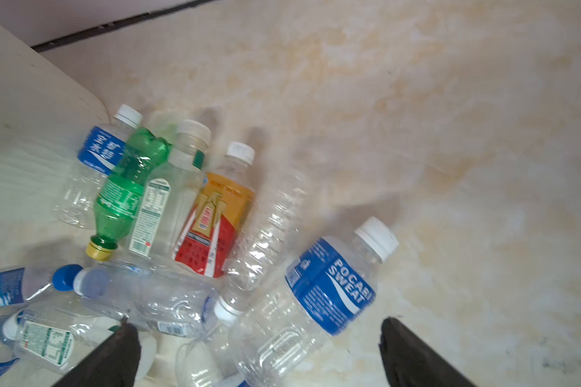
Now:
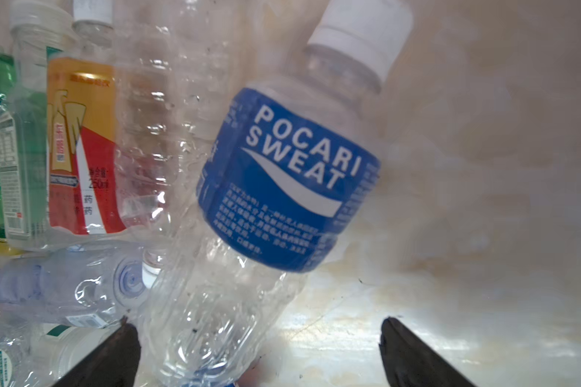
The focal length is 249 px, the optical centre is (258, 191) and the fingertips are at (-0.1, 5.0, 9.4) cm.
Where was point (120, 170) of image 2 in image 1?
[244, 250]
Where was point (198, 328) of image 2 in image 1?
[275, 349]
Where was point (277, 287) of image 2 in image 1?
[319, 339]
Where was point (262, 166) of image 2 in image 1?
[334, 284]
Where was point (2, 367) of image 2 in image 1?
[65, 346]
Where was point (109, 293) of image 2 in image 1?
[197, 314]
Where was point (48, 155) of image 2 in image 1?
[192, 220]
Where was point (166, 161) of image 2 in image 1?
[266, 252]
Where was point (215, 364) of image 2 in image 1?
[277, 370]
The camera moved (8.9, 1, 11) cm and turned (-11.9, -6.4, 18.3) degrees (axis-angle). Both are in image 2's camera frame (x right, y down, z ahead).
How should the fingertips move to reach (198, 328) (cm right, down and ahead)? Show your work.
Match in image 1: (275, 349)
Lens distortion: small
Without the rotation = (275, 349) rotated by (11.9, 6.4, -18.3) degrees = (338, 271)
Parallax in x = 338 - 198 = 140 px
Pixels from centre = 338 - 258 = 80 px
Depth = (focal length × move right - pixels from centre × move ahead) / parallax = (249 × 8.9 - 80 × 11) / 140 = (2216.1 - 880) / 140 = 1336.1 / 140 = 9.5 cm
Right of the camera ≈ -2.3 cm
Down from the camera ≈ 5.0 cm
Offset = (right, down, depth) - fingertips = (-2.3, 5.0, 9.5) - (-0.1, 5.0, 9.4) = (-2.2, 0.0, 0.1) cm
Would the fingertips close on that exact spot? maybe
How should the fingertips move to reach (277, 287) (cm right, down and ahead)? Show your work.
Match in image 1: (319, 339)
Lens distortion: small
Without the rotation = (319, 339) rotated by (11.9, 6.4, -18.3) degrees = (377, 252)
Parallax in x = 377 - 277 = 100 px
Pixels from centre = 377 - 258 = 119 px
Depth = (focal length × move right - pixels from centre × move ahead) / parallax = (249 × 8.9 - 119 × 11) / 100 = (2216.1 - 1309) / 100 = 907.1 / 100 = 9.1 cm
Right of the camera ≈ 0.7 cm
Down from the camera ≈ 3.3 cm
Offset = (right, down, depth) - fingertips = (0.7, 3.3, 9.1) - (-0.1, 5.0, 9.4) = (0.8, -1.7, -0.3) cm
Would the fingertips close on that exact spot? maybe
